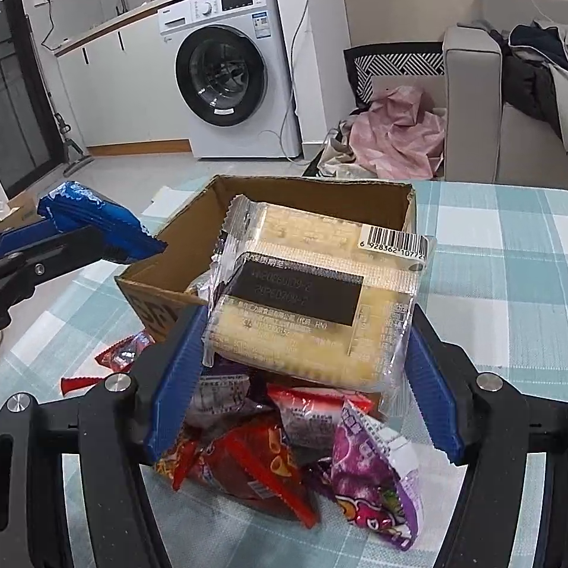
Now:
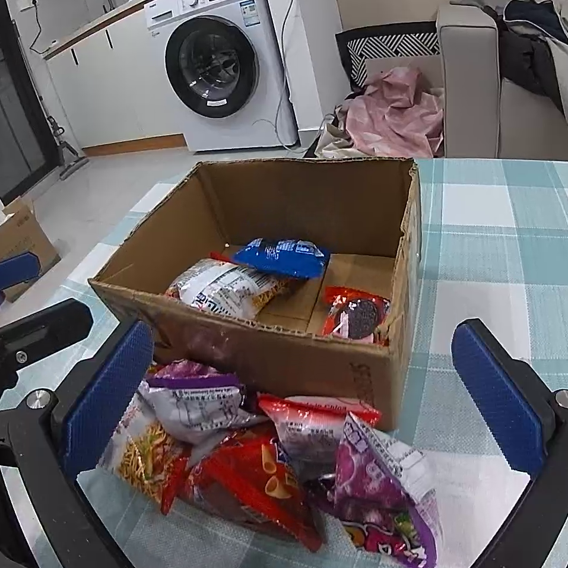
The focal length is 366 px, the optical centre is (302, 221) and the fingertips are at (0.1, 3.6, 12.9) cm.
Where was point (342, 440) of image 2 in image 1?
[339, 424]
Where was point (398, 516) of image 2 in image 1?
[385, 493]
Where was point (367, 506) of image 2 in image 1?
[359, 483]
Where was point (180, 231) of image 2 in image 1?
[197, 236]
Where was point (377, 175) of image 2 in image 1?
[378, 197]
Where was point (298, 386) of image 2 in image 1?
[302, 376]
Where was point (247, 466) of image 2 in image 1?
[257, 444]
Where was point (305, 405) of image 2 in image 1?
[308, 394]
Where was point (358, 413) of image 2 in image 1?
[354, 402]
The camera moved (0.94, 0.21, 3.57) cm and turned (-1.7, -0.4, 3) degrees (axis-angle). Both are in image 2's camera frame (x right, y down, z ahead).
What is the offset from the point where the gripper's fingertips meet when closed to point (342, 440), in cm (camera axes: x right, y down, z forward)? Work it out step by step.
In image 1: (339, 424)
Lens distortion: too large to triangulate
Estimated depth ≈ 16.1 cm
Right of the camera ≈ 2.0 cm
Down from the camera ≈ 11.1 cm
Offset = (right, down, depth) − fingertips = (2.0, 11.1, 16.1) − (0.1, 3.6, 12.9) = (1.9, 7.5, 3.2) cm
Is that point where the fingertips would close? no
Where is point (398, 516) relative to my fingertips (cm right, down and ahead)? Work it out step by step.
In image 1: (385, 493)
Lens distortion: too large to triangulate
Estimated depth ≈ 13.4 cm
Right of the camera ≈ 4.8 cm
Down from the camera ≈ 14.8 cm
Offset = (right, down, depth) − fingertips = (4.8, 14.8, 13.4) − (0.1, 3.6, 12.9) = (4.7, 11.2, 0.5) cm
Is that point where the fingertips would close? no
